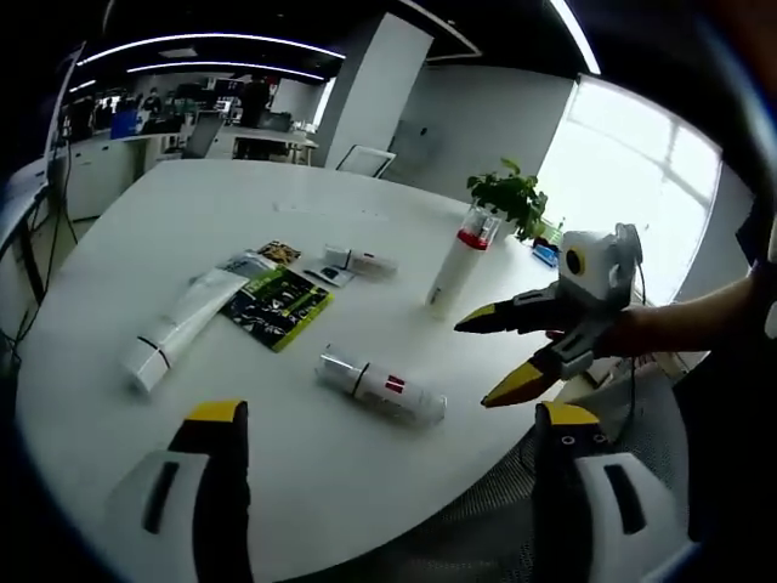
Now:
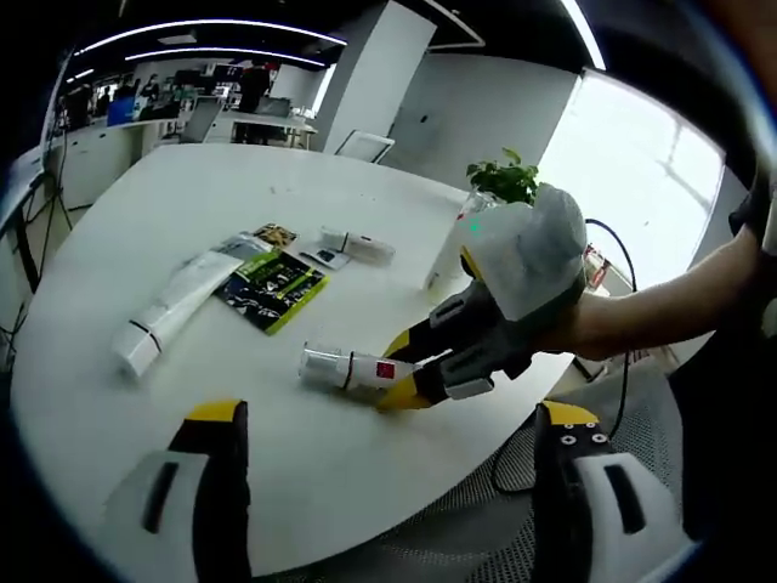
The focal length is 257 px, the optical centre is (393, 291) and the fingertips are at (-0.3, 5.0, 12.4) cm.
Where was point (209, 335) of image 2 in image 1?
[217, 352]
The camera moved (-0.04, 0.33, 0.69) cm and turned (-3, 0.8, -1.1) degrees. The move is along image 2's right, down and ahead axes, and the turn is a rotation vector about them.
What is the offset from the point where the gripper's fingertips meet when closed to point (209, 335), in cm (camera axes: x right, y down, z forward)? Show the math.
In image 1: (217, 352)
Lens distortion: too large to triangulate
Depth by eye ≈ 19.0 cm
Right of the camera ≈ -17.0 cm
Down from the camera ≈ 4.1 cm
From the fingertips = (right, down, depth) - fingertips = (-17.0, 4.1, 19.0) - (-0.3, 5.0, 12.4) = (-16.7, -0.9, 6.6) cm
Between the fingers? no
